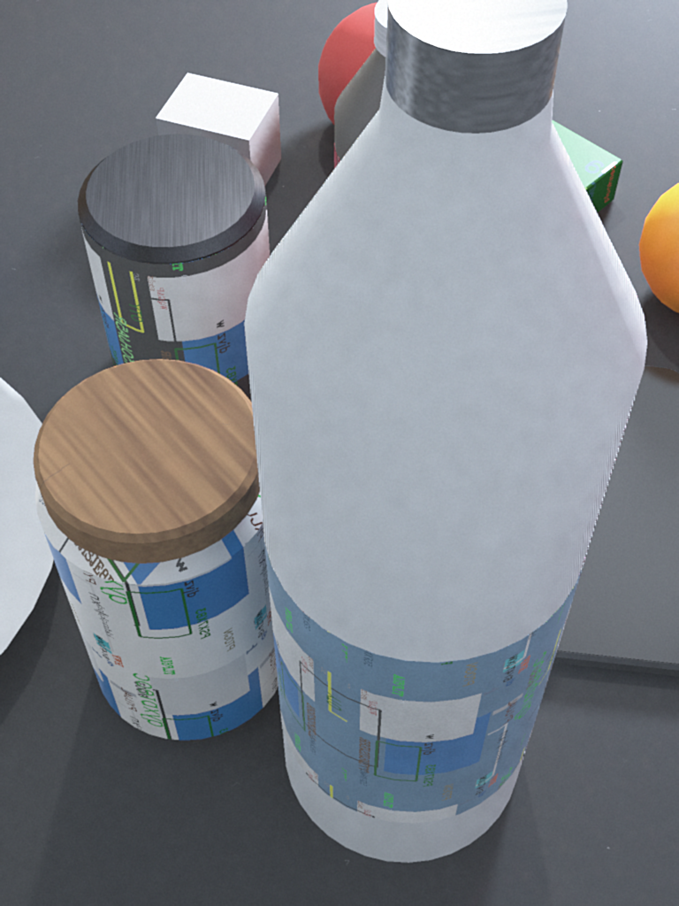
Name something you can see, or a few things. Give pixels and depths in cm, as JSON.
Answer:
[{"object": "bottle", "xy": [436, 431], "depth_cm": 23.4}, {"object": "can", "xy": [176, 250], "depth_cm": 45.3}]

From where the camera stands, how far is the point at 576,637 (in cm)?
46.9

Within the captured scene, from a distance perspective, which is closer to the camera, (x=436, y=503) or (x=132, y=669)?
(x=436, y=503)

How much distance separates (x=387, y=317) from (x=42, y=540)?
29.0 cm

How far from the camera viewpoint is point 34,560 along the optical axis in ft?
1.559

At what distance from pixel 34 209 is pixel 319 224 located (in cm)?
42.7

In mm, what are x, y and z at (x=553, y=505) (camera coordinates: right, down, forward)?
(45, 11, 255)

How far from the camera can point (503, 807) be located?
0.433 metres

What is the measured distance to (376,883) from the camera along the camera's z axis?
42.1cm

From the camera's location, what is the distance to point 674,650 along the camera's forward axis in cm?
46.5

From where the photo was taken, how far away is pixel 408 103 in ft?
0.678

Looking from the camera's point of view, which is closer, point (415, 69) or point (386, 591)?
point (415, 69)

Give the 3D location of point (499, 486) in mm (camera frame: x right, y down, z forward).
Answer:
(32, 7, 241)

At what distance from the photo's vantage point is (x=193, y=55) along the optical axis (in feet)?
2.313

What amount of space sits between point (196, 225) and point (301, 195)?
0.183m

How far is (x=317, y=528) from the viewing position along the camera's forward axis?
0.270m

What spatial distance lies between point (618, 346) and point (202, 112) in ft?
1.352

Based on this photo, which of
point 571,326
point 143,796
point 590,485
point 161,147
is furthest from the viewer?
point 161,147
